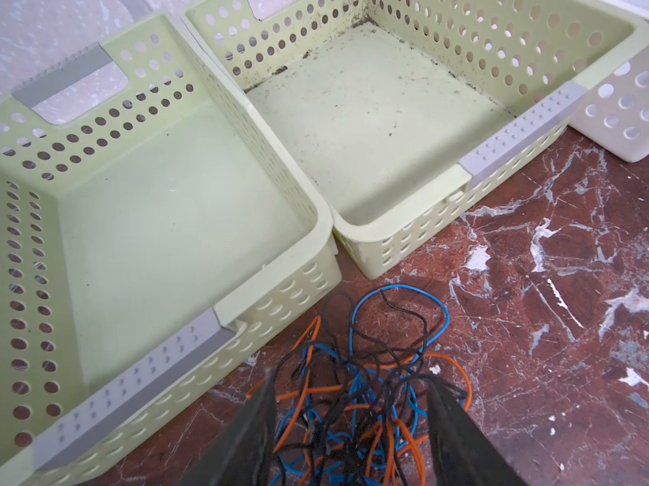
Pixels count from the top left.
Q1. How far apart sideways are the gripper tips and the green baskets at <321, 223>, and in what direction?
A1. 1.4 centimetres left

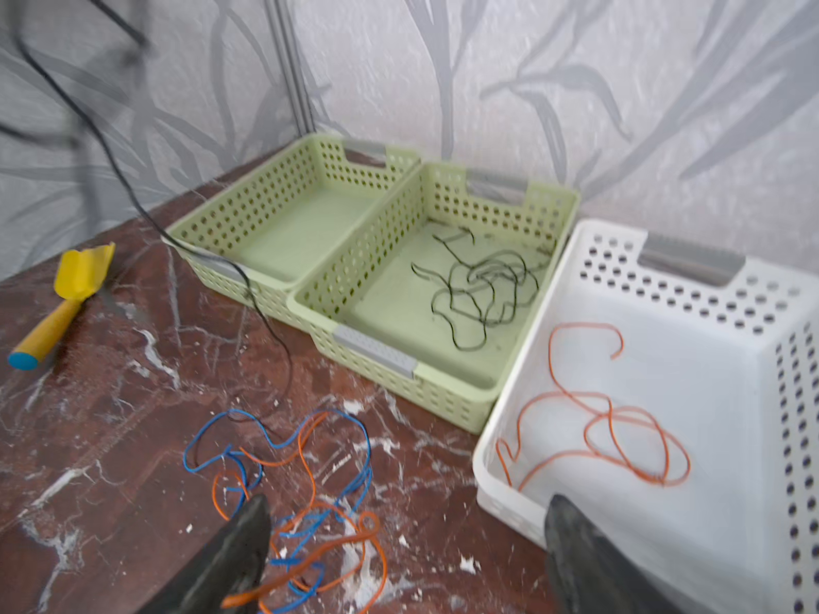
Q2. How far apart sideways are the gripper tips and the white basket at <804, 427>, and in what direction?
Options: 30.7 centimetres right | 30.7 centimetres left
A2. 30.7 centimetres right

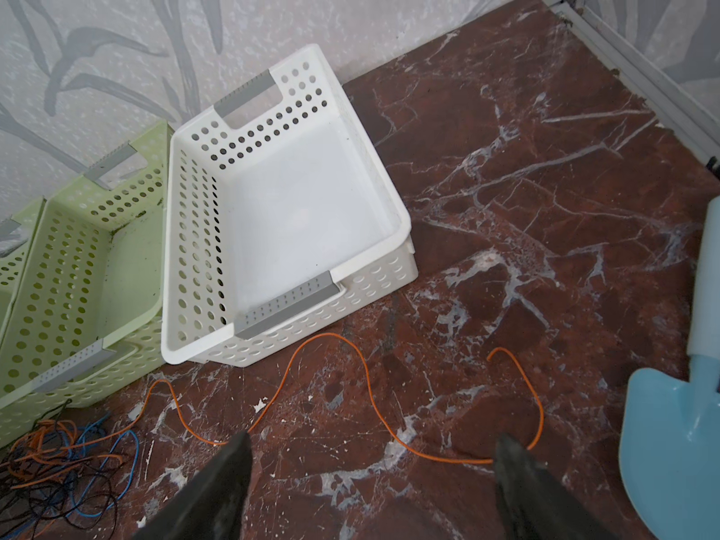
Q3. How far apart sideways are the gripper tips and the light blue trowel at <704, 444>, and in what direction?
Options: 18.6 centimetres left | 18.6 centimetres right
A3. 18.6 centimetres right

